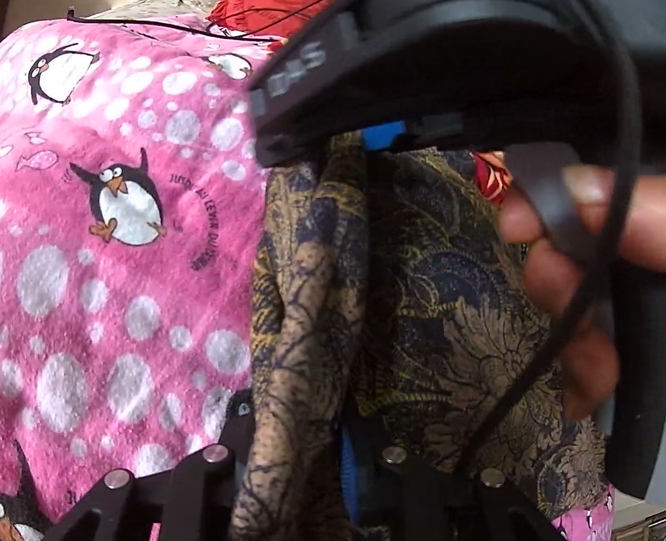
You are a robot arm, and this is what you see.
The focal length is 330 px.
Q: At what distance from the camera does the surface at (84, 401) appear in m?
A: About 0.071 m
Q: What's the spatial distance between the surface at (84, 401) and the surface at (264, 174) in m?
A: About 0.132 m
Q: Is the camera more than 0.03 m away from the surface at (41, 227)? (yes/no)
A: Yes
